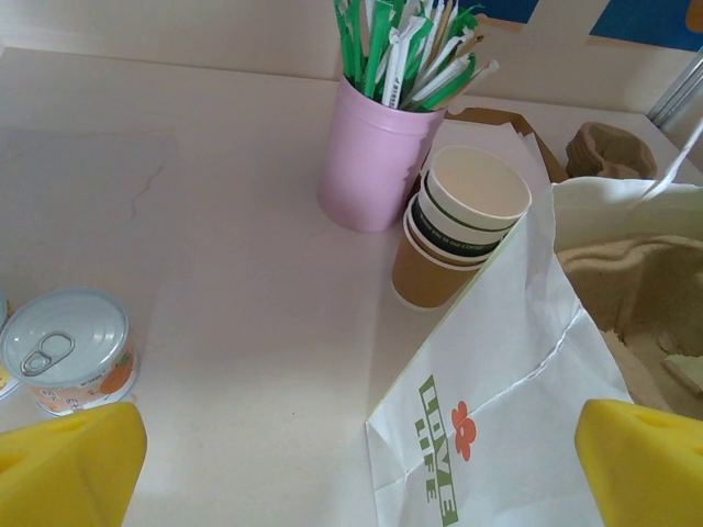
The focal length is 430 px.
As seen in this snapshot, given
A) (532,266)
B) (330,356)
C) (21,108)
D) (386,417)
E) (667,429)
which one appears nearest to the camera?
(667,429)

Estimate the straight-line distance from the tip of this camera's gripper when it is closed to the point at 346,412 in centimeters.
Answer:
28.4

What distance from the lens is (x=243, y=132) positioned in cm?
55.8

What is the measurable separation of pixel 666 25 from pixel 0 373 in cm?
102.5

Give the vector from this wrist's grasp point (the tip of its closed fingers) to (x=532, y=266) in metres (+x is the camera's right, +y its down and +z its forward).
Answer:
(0.061, -0.034, 0.056)

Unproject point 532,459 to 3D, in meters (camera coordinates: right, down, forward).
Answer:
(0.062, 0.067, 0.147)

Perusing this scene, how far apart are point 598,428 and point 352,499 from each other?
280 mm

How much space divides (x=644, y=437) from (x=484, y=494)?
0.385ft

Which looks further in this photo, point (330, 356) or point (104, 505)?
point (330, 356)

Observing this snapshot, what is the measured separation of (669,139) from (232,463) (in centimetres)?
101.1

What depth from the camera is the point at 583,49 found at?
0.74 metres

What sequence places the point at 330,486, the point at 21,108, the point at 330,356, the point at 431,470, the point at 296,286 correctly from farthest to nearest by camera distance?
the point at 21,108, the point at 296,286, the point at 330,356, the point at 330,486, the point at 431,470

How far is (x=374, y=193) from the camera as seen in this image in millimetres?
452

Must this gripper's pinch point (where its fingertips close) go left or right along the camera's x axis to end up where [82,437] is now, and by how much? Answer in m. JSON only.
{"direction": "left", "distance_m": 0.049}

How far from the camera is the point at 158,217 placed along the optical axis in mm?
444

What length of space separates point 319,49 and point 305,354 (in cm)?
48.2

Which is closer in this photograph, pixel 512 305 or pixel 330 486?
pixel 512 305

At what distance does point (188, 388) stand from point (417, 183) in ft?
1.06

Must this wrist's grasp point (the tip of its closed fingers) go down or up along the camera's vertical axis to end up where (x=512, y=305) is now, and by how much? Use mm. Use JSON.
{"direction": "up", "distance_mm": 19}

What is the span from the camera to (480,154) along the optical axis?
1.218ft

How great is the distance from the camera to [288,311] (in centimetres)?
41.0

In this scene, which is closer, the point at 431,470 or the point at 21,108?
the point at 431,470

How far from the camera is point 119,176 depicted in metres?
0.47

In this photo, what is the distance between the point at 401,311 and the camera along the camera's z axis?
439mm

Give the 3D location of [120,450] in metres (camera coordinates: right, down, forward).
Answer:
(-0.047, 0.038, 0.087)

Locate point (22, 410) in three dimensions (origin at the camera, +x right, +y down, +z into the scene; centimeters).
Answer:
(-23.9, 10.7, 31.0)

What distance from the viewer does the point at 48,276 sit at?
1.240 feet
